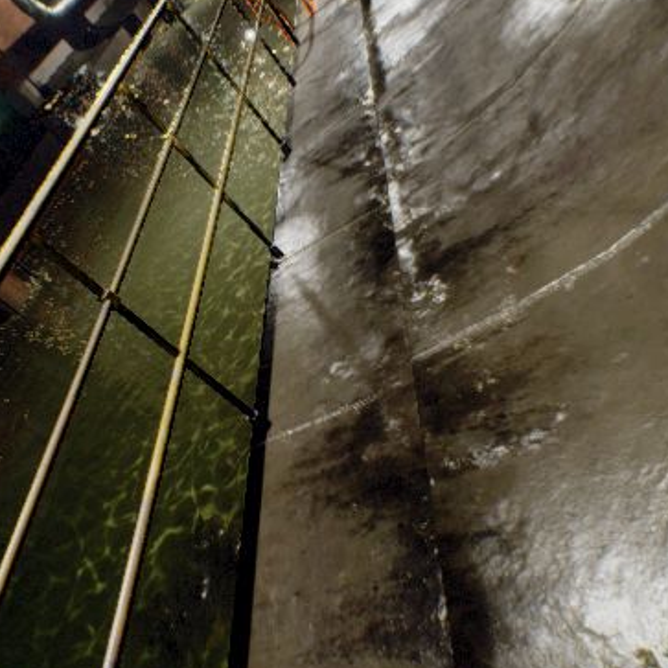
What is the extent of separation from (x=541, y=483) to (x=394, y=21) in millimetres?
3851

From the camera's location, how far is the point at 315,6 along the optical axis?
6.48 m

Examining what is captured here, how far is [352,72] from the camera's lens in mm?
4634

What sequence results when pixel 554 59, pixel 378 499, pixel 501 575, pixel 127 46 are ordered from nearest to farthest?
1. pixel 501 575
2. pixel 378 499
3. pixel 554 59
4. pixel 127 46

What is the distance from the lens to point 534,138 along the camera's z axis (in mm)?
2464

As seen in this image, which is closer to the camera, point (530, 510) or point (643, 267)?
point (530, 510)

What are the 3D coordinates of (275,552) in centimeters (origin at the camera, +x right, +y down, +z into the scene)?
(-23, 81, 215)

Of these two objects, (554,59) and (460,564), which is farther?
(554,59)

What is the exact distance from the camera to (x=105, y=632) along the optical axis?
32.4 feet

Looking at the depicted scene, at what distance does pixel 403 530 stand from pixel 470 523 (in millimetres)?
299

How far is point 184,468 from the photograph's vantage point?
11.7 metres

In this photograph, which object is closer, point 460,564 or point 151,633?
point 460,564

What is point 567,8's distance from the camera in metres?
2.66

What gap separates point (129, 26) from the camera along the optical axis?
79.2 feet

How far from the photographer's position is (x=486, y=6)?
3397 millimetres

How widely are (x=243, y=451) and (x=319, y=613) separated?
9310 millimetres

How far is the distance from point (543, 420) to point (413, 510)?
511 mm

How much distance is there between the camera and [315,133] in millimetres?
4338

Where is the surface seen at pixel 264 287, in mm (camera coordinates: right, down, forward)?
(-1780, -1125, 14341)

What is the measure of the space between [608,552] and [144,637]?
33.0 feet

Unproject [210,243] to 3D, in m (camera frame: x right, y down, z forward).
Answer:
(-0.61, -0.44, 2.81)

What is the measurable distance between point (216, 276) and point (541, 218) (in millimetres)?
14767

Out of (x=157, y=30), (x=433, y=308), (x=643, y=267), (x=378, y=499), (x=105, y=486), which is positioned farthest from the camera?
(x=157, y=30)
